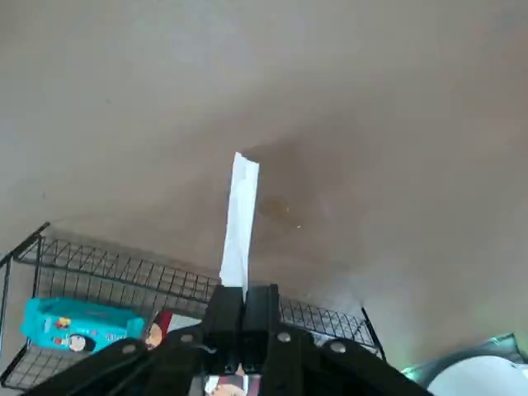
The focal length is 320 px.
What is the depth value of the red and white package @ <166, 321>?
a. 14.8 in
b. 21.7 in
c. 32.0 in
a
